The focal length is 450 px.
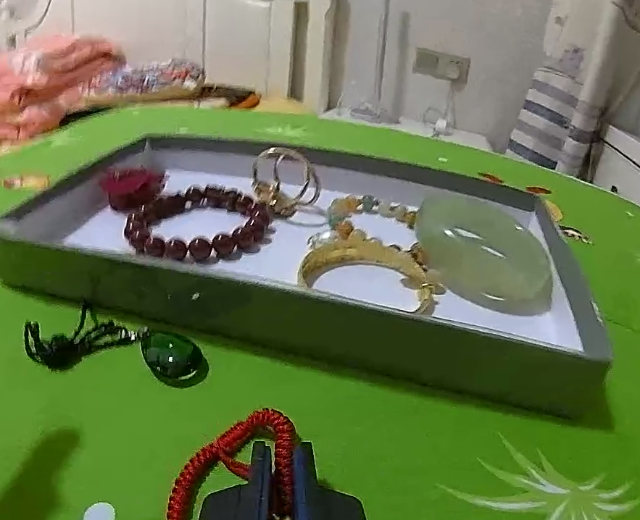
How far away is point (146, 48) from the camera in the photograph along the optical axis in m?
1.47

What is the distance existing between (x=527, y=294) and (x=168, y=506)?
0.605 feet

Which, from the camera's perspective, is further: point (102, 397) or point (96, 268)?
point (96, 268)

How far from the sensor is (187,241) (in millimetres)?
237

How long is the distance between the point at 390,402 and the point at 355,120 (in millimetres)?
1239

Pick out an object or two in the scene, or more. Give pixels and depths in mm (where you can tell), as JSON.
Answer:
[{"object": "grey tray", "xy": [277, 312], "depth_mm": 160}, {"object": "green pendant", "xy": [172, 359], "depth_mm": 154}, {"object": "pale green bangle", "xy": [484, 250]}, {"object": "dark red bead bracelet", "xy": [198, 225]}, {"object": "gold bangle", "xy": [364, 265]}, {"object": "red cord bracelet", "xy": [219, 450]}]

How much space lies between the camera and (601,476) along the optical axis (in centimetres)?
12.8

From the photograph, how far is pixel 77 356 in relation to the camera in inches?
6.23

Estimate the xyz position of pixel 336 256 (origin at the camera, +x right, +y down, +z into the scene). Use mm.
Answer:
(8, -2, 224)

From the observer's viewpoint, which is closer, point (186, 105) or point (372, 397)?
point (372, 397)

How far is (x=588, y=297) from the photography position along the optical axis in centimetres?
17.5

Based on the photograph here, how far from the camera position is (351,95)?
4.694 ft

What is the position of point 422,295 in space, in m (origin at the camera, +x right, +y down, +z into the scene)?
(0.048, 0.016, 0.205)

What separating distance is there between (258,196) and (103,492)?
19.6 cm

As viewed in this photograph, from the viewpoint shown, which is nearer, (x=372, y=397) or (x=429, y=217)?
(x=372, y=397)

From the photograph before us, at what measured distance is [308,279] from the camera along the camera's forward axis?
0.21m

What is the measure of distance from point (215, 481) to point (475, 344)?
0.10m

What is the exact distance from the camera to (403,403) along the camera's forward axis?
15.3 centimetres
